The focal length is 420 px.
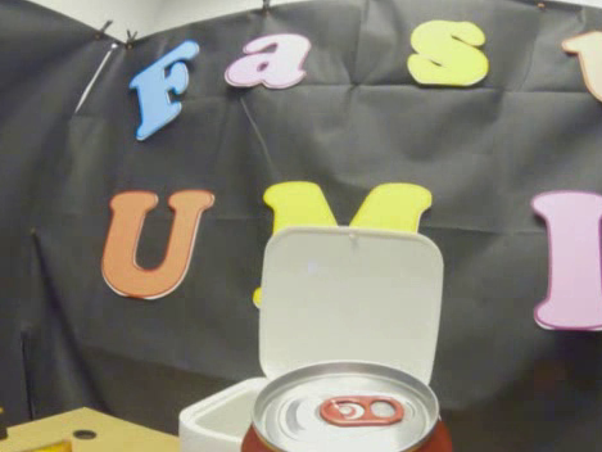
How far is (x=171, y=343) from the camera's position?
869 millimetres

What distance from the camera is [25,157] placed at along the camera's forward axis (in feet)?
3.398

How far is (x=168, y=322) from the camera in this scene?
0.887 metres

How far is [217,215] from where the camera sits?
0.930 meters

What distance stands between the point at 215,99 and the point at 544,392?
1.100 meters

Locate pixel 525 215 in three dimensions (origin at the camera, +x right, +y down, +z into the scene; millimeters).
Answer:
(424, -40, 705)

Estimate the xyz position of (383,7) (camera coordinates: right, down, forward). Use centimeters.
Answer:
(19.6, -71.0, 98.2)

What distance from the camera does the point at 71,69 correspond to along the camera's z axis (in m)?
1.158

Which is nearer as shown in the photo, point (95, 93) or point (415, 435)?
point (415, 435)

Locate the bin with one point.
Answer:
(227,435)

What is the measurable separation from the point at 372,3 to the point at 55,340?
1.380m

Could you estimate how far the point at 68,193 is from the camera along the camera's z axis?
1082 mm

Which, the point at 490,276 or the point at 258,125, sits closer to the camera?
the point at 490,276

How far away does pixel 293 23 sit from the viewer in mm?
1080

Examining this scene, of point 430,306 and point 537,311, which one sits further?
point 537,311

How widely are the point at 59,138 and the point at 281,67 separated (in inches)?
28.75

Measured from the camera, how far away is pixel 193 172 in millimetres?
995

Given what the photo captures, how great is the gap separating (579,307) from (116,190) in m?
1.146
